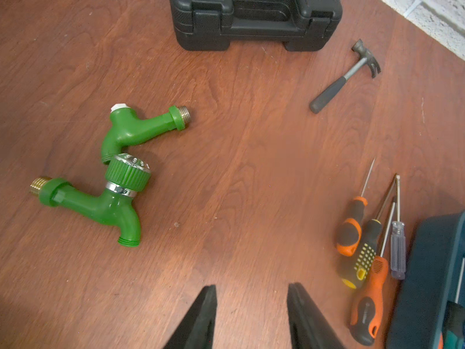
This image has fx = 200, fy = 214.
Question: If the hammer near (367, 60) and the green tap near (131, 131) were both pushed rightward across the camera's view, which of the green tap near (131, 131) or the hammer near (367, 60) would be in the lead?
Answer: The hammer.

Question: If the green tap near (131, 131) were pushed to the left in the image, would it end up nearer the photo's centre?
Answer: No.

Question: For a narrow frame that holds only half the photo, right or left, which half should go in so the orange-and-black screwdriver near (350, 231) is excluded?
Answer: Left.

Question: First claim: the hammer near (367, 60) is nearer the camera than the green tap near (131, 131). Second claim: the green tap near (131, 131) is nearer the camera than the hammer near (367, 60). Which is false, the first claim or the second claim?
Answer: The first claim.

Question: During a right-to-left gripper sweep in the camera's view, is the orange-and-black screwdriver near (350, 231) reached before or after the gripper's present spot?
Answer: Before.

